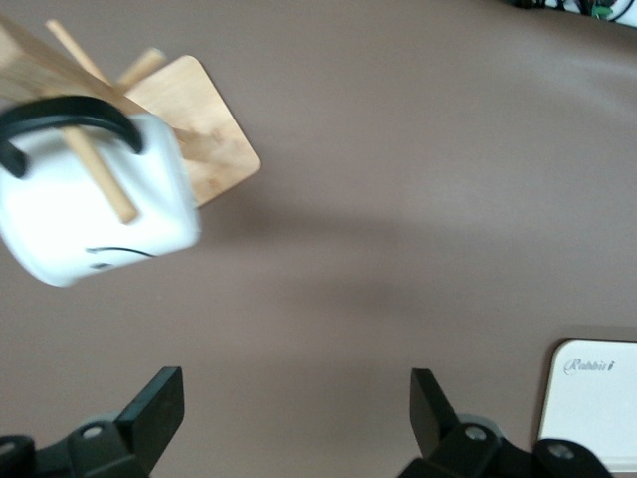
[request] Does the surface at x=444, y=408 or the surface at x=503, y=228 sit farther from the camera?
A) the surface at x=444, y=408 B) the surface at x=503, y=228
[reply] B
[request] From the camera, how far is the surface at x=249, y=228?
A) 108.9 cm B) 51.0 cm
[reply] B
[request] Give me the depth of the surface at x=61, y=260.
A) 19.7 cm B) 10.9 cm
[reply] A
